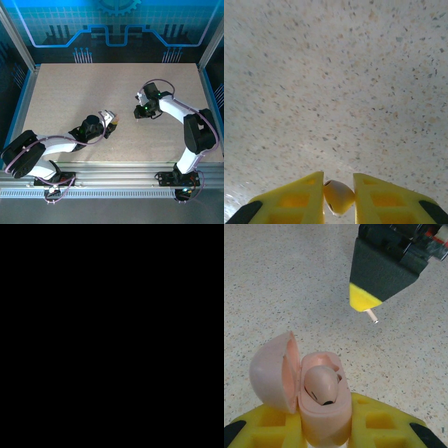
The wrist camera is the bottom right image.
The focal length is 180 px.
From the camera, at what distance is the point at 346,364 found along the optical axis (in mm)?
223

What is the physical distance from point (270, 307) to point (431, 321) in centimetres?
24.5

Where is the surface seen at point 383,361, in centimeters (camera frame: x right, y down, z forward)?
(5.9, 3.1, 23.1)

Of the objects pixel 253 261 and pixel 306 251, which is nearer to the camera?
pixel 253 261

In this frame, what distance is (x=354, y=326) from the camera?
26.3cm

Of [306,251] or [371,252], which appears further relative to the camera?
[306,251]

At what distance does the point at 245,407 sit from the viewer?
0.180 m

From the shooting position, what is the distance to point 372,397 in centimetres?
20.0

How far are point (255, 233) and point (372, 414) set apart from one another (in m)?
0.493

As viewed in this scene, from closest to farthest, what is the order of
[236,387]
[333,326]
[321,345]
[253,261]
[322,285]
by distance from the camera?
[236,387] < [321,345] < [333,326] < [322,285] < [253,261]

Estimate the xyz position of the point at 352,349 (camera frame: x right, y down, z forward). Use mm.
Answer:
(22, 17, 237)

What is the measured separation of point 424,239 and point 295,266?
0.267 metres

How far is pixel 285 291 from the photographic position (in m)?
0.298

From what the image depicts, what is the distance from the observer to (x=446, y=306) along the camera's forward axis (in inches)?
12.10

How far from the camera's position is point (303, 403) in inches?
2.50

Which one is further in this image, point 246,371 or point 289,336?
point 246,371

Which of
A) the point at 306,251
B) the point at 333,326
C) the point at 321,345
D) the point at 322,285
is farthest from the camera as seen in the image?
the point at 306,251

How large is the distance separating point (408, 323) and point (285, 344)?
0.793 ft

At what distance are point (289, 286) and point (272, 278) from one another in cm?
3.9

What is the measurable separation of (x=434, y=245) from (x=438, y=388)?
0.157 metres

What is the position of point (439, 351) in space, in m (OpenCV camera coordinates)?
(0.136, 0.021, 0.247)

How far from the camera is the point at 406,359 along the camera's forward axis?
0.235m

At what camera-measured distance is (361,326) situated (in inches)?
10.36
